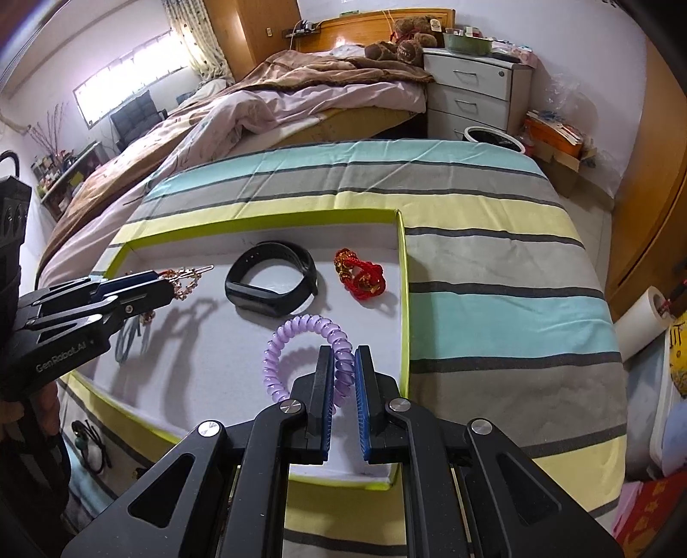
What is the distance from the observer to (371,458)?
0.208ft

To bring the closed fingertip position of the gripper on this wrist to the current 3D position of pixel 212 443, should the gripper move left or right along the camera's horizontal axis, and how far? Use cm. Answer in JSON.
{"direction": "left", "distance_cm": 3.6}

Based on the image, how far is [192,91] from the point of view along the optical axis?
5.926 ft

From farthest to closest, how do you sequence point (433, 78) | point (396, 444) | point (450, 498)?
1. point (433, 78)
2. point (396, 444)
3. point (450, 498)

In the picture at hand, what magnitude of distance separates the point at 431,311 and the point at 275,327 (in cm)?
9.6

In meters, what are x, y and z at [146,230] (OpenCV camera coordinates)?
(-0.262, -0.077, 0.278)

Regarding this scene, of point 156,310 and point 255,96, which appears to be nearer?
point 156,310

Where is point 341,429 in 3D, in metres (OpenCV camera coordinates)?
(0.000, 0.071, 0.119)

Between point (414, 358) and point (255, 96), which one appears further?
point (255, 96)

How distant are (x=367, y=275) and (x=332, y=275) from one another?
29 millimetres

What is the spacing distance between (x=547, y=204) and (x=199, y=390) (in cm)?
32.3

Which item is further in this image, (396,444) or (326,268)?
(326,268)

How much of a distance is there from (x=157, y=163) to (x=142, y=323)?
753 mm

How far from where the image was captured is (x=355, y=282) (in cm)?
16.0

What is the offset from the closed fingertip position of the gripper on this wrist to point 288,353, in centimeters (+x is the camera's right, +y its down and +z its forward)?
(-3.2, 0.1, 1.9)

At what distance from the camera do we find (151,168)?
24.32 inches

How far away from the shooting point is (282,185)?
0.259 metres

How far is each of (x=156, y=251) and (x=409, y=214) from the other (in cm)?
24.4

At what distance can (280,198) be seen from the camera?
0.245 meters

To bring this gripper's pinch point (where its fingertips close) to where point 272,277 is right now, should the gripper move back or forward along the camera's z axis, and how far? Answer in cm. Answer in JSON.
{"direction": "forward", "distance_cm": 5.4}

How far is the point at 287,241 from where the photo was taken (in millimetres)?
188

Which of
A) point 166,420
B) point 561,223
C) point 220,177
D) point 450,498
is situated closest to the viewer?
point 450,498

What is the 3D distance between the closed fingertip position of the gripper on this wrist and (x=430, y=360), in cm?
4.7

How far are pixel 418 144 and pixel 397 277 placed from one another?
194 millimetres

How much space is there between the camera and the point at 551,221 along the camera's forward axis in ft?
0.564

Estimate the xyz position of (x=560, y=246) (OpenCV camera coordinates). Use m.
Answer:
(0.176, -0.034, 0.156)

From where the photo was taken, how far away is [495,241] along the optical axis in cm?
17.1
